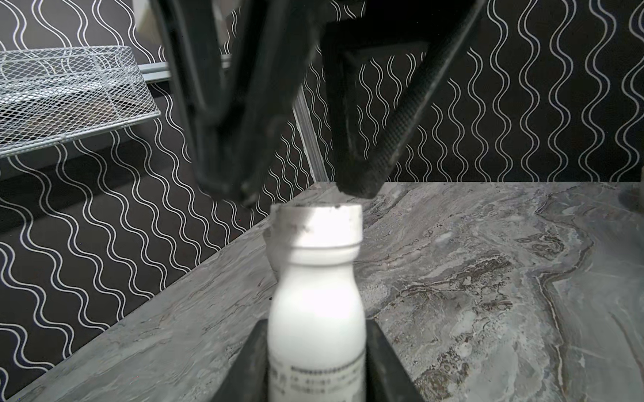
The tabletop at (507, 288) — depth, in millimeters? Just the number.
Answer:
294
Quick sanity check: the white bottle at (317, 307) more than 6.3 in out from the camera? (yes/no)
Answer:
no
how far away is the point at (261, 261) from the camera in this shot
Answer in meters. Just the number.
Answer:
0.505
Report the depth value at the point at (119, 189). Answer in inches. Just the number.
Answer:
19.5
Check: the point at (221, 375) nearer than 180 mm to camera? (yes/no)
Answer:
no
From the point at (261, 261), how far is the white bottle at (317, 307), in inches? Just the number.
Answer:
18.0
